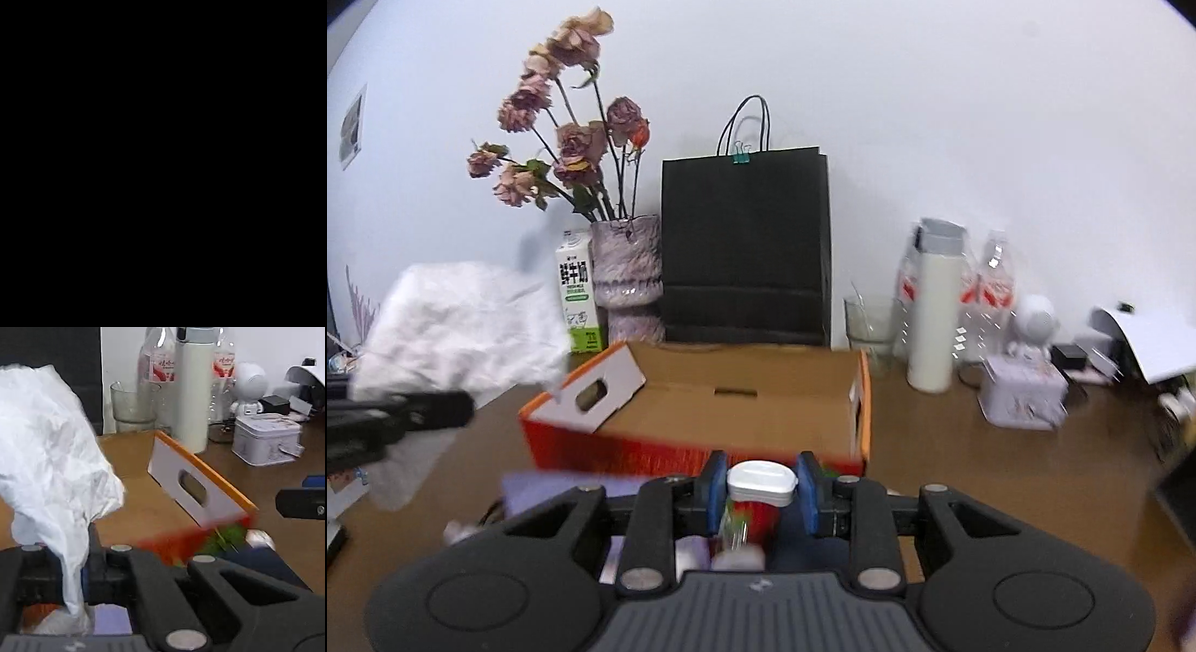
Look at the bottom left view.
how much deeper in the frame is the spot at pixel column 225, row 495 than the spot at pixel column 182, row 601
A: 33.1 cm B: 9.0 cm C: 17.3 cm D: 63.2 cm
A
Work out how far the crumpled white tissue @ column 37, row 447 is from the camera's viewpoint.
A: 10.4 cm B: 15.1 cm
A
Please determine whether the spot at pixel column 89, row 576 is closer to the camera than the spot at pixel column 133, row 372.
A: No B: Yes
B
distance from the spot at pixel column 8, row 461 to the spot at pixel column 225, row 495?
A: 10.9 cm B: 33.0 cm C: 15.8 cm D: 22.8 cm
B
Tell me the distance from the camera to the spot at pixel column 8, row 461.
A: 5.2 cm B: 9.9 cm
B
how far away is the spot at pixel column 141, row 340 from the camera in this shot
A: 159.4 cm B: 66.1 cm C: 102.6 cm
B
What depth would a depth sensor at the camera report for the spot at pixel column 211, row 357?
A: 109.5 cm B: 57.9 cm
B
